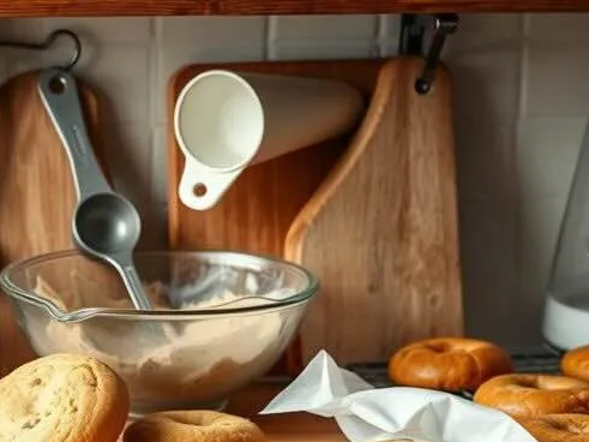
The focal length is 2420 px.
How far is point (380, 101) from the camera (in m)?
1.899
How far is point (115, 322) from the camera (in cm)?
176.5
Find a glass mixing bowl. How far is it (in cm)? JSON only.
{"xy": [173, 336], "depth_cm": 177.1}
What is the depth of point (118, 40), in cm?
190.3
